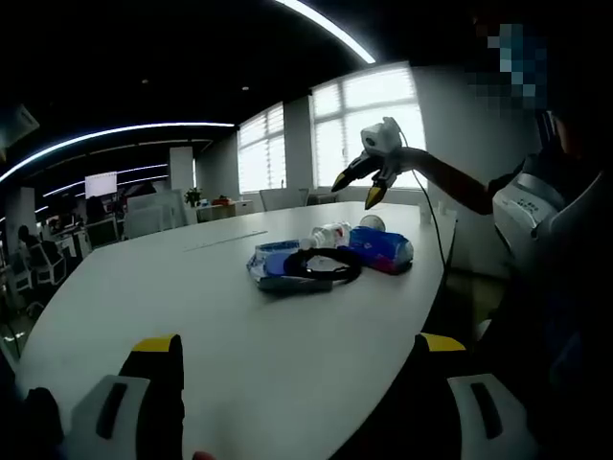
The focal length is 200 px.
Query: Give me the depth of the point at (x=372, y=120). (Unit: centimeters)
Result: Approximately 226 centimeters.
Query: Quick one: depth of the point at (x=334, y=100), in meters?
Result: Approximately 2.55 meters.
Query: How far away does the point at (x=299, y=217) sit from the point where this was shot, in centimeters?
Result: Approximately 103 centimeters.
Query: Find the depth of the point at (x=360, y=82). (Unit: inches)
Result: Approximately 86 inches.
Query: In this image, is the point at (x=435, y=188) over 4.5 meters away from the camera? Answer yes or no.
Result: No.
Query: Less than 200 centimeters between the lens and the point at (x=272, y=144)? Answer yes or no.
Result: No.
